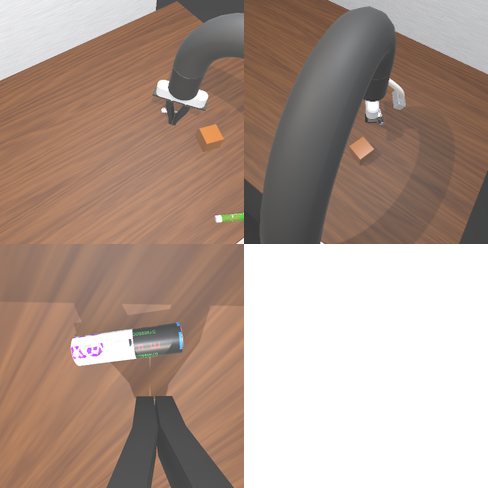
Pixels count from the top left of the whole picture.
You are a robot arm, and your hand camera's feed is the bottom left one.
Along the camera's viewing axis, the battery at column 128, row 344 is 3.2 in out.
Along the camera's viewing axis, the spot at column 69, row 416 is 4.8 in out.
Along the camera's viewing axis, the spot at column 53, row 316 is 3.6 in out.
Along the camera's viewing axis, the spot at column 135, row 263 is 3.1 in out.
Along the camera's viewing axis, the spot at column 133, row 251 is 3.0 in out.
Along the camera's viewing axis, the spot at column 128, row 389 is 4.3 in out.
